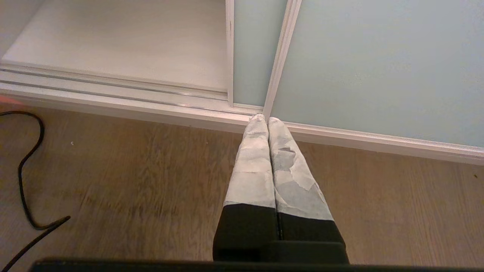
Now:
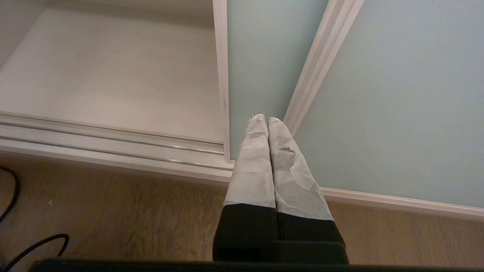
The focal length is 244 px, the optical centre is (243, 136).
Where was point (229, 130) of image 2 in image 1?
[233, 62]
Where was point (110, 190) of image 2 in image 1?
[125, 133]
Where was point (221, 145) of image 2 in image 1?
[225, 93]
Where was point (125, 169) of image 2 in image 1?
[138, 116]
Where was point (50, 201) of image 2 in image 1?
[71, 142]
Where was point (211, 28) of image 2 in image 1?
out of view
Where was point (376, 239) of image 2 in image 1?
[363, 175]
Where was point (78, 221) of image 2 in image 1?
[96, 158]
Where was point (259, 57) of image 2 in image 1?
out of view
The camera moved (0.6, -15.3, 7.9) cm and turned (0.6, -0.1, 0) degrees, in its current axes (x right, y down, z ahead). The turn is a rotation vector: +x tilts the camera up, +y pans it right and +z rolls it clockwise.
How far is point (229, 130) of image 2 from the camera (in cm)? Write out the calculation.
In image 1: (233, 62)
Lens distortion: small
Corrected for the turn = (233, 62) rotated by (-0.6, 0.1, 0) degrees = (233, 65)
Shift in y = 65 - 130 = -65 px
Pixels from centre = 65 - 136 = -71 px
Depth = (focal length * move down - pixels from centre * move ahead) / shift = (244 * (-15.3) - (-71) * 7.9) / (-65) = (-3733.2 - (-560.9)) / (-65) = -3172.3 / (-65) = 48.8 cm
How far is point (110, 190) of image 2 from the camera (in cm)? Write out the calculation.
In image 1: (125, 133)
Lens distortion: small
Corrected for the turn = (125, 133) rotated by (-0.6, 0.1, 0) degrees = (126, 136)
Shift in y = 136 - 190 = -54 px
Pixels from centre = 136 - 136 = 0 px
Depth = (focal length * move down - pixels from centre * move ahead) / shift = (244 * (-15.3) - 0 * 7.9) / (-54) = (-3733.2 - 0) / (-54) = -3733.2 / (-54) = 69.1 cm
